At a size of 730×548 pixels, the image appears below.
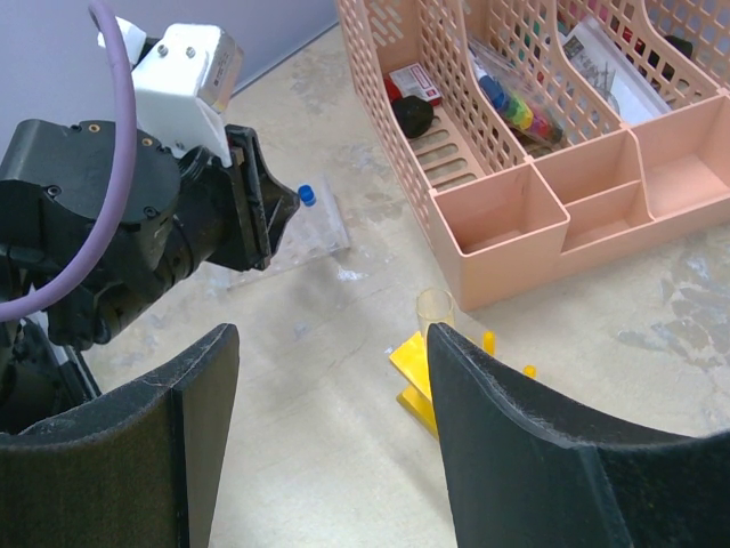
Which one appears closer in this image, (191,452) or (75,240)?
(191,452)

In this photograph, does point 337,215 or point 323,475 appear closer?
point 323,475

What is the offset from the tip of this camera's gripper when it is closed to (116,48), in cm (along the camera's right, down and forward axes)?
(-8.7, -10.5, 3.8)

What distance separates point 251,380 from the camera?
1.420 ft

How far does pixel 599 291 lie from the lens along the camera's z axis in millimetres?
424

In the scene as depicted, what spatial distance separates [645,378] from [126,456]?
40.2 centimetres

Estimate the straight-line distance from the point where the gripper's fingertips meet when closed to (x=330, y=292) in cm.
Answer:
31.9

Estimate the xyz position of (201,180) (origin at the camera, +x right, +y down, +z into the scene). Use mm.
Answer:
(-96, -54, 286)

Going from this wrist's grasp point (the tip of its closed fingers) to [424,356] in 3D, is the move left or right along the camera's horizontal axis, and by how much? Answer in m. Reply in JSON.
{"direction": "right", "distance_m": 0.048}

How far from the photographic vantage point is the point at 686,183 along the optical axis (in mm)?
436

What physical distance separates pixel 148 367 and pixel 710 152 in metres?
0.532

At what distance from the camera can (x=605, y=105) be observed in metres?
0.412

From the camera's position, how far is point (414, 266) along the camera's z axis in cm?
46.6

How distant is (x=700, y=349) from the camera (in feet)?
1.268

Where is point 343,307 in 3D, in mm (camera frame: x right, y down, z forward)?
(-20, 31, 456)

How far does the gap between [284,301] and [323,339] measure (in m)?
0.057

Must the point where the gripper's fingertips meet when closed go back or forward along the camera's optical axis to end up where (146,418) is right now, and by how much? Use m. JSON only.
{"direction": "back", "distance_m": 0.072}

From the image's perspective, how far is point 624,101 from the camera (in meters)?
0.470

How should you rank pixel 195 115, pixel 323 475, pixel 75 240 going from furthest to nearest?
pixel 323 475 → pixel 195 115 → pixel 75 240

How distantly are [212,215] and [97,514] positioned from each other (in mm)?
253

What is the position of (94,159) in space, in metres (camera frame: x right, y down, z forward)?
(-0.115, -0.049, 0.204)

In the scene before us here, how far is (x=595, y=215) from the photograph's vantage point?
0.421m

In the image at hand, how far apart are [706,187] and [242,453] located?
0.448 m

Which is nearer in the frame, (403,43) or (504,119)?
(504,119)

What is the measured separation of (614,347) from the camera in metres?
0.398

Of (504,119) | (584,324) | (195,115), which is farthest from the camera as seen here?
(504,119)
